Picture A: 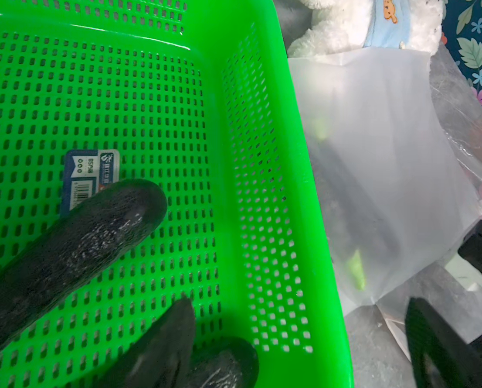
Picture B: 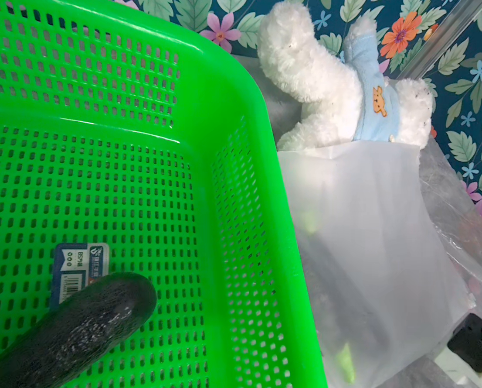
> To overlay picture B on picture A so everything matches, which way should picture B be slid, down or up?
Up
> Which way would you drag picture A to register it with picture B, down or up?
Down
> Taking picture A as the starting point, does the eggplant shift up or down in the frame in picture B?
Down
